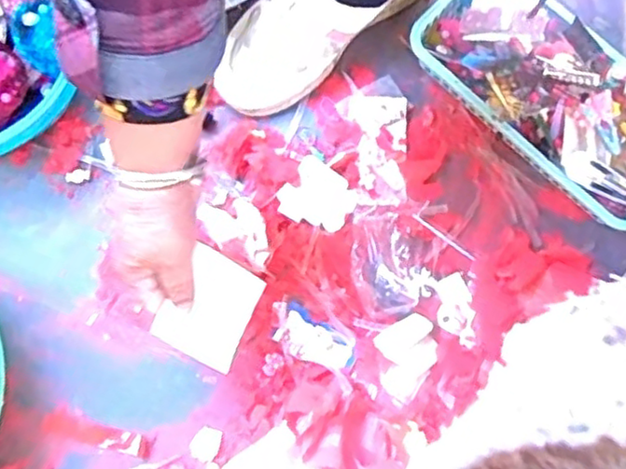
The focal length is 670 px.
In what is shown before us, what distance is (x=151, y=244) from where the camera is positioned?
45.0 cm

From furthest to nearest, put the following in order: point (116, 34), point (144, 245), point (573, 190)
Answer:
point (573, 190) → point (144, 245) → point (116, 34)

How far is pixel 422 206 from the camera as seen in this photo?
1.988 ft

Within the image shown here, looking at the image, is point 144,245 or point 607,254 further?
point 607,254

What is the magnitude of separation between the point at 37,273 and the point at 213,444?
221mm

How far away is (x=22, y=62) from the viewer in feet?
1.956

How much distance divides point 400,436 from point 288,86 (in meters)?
0.325

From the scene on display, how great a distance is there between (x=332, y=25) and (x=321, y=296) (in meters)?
0.241

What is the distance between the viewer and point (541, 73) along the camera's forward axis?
56.8cm

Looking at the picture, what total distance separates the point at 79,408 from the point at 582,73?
1.707ft

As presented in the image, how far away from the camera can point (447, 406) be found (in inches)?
22.11

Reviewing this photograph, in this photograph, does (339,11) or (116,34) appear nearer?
(116,34)

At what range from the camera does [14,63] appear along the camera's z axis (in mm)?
594

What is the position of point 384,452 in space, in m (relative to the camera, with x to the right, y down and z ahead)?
(0.060, 0.180, 0.552)

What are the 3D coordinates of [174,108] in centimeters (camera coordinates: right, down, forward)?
(-8.2, -7.5, 40.4)

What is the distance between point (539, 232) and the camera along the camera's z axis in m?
0.600

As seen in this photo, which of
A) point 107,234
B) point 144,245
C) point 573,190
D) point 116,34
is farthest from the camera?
point 107,234

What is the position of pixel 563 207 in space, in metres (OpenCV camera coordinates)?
(0.232, -0.025, 0.602)

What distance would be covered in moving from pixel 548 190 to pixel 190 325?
341 millimetres

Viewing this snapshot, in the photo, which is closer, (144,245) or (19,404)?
(144,245)

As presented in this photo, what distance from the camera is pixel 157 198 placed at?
1.453ft

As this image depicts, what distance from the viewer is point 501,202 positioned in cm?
60.5

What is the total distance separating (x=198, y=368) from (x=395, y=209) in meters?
0.226
